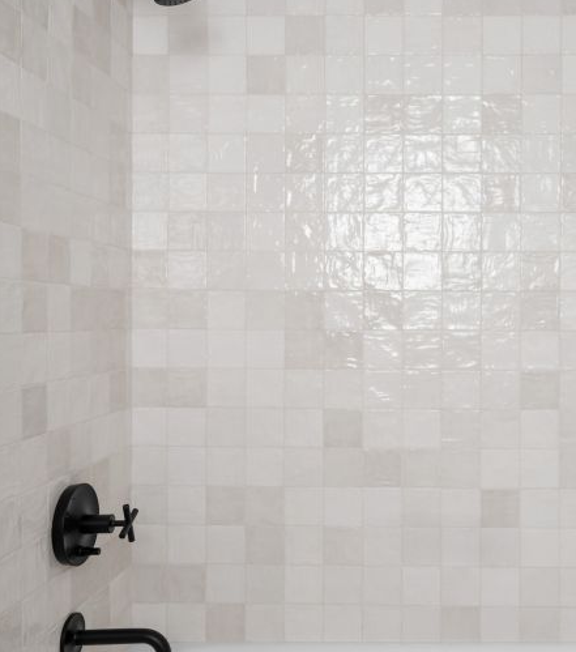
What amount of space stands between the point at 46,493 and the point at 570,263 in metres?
1.31

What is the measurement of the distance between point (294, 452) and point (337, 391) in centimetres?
19

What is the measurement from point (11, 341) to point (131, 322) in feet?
1.87

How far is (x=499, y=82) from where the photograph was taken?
181cm

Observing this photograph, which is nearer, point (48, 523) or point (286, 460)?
point (48, 523)

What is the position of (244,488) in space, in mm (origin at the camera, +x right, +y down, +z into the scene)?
(-107, 402, 1822)

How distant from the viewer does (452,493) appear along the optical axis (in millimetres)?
1809

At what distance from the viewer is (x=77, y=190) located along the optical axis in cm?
154

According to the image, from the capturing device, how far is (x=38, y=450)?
137cm

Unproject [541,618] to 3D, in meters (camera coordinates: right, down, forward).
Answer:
(0.62, 0.72, 1.81)

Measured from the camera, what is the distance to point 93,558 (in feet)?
5.28

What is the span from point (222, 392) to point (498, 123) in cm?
94

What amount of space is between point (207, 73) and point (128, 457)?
38.2 inches

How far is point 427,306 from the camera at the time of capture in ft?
5.93

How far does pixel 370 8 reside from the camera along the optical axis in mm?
1818

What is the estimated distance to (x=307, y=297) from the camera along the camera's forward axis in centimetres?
181

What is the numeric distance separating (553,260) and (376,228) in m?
0.44

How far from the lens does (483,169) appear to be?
1810 millimetres

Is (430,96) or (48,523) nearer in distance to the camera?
(48,523)

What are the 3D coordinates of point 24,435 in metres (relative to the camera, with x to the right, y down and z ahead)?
(-0.47, 0.20, 1.31)

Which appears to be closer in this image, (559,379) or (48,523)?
(48,523)
